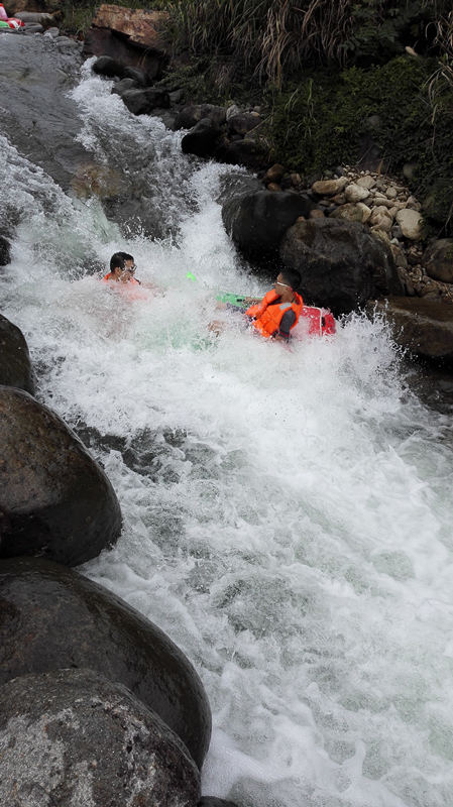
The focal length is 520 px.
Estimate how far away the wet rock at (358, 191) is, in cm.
698.2
